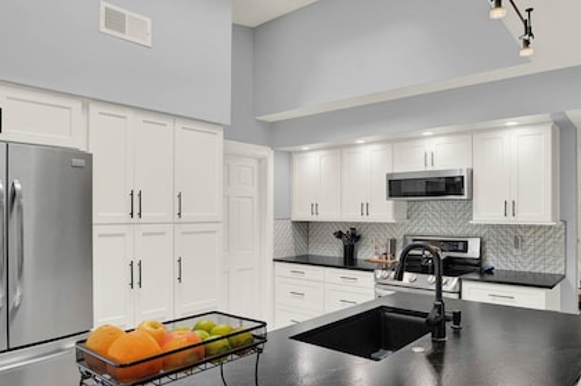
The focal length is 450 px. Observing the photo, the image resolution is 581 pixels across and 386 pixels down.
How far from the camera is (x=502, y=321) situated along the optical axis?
86.9 inches

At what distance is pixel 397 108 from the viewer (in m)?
4.32

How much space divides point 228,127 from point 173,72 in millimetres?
1432

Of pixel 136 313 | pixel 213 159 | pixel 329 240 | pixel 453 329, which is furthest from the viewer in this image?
pixel 329 240

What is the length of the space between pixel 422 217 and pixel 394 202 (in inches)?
15.1

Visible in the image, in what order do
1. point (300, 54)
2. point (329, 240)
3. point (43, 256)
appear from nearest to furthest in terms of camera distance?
point (43, 256), point (300, 54), point (329, 240)

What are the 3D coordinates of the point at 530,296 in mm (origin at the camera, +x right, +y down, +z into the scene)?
(1875, 813, 3442)

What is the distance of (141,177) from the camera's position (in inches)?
130

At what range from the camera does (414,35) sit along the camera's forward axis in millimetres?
3862

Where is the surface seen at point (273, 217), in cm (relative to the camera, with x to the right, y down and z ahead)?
(-20, 30, 527)

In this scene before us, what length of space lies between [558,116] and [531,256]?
1261 mm

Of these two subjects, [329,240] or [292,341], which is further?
[329,240]

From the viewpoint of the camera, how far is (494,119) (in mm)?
3699

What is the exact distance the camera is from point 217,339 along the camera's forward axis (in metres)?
0.98

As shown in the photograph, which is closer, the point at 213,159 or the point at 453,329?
the point at 453,329

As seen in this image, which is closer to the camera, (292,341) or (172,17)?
(292,341)

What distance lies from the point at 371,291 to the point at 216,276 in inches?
62.1

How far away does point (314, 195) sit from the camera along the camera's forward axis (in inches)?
206

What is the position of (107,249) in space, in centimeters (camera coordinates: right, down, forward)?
(-125, 39, 306)

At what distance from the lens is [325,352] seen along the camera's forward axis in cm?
173

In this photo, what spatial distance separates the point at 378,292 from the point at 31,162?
3139mm

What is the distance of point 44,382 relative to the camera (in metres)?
2.57

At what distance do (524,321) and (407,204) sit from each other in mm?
2593
